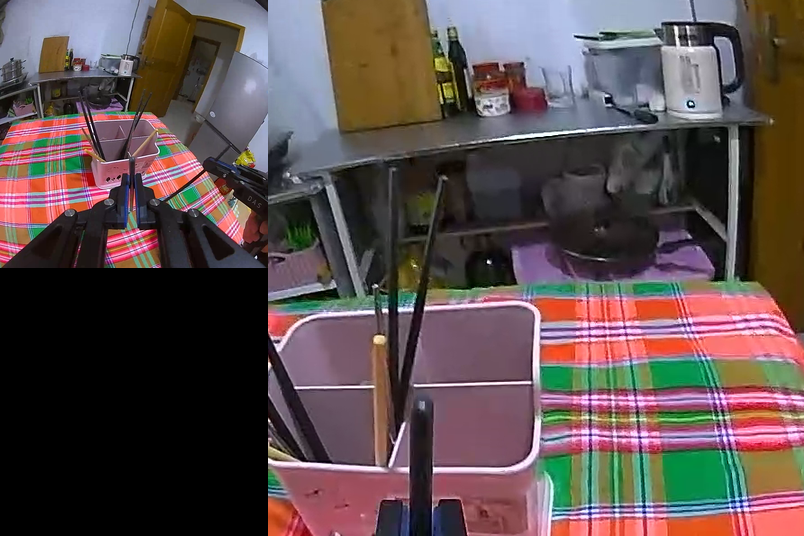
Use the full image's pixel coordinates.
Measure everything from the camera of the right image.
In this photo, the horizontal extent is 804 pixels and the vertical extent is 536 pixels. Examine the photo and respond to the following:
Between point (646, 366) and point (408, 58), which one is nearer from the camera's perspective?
point (646, 366)

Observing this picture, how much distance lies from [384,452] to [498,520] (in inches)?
2.81

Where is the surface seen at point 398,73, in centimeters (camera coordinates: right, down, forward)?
(-38.0, -59.5, 155.8)

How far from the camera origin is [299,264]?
52.60 inches

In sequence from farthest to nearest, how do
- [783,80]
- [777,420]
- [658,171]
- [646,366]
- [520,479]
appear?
[658,171], [783,80], [646,366], [777,420], [520,479]

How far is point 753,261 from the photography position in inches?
62.47

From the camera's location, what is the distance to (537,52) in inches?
64.41

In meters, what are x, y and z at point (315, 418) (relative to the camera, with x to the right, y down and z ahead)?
(-0.126, 0.085, 0.291)

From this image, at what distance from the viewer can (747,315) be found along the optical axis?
21.62 inches

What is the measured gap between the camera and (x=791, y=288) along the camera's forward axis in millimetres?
1642

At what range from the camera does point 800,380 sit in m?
0.438

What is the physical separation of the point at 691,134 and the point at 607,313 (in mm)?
1286

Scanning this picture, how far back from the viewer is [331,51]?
5.064ft

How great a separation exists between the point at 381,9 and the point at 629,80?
0.738 m

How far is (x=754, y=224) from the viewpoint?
1.541 m

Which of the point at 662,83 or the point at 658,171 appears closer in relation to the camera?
the point at 662,83

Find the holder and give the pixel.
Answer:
[477,495]

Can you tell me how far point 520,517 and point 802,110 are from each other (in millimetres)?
1497
